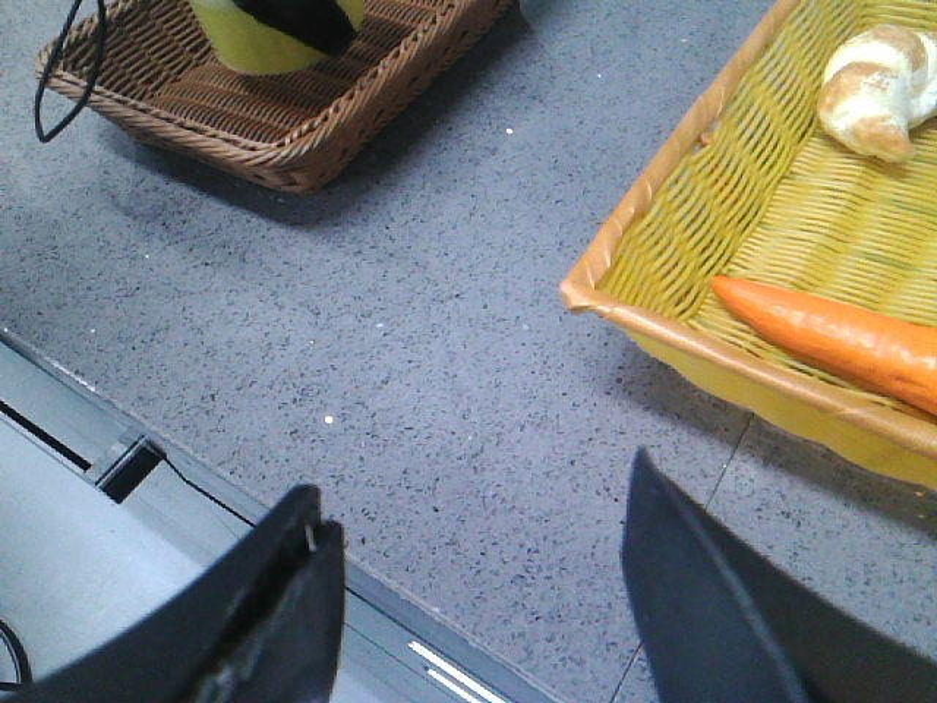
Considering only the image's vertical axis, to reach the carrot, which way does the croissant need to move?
Down.

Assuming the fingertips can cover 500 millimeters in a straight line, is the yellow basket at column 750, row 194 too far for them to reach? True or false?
False.

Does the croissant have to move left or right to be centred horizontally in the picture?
Left.

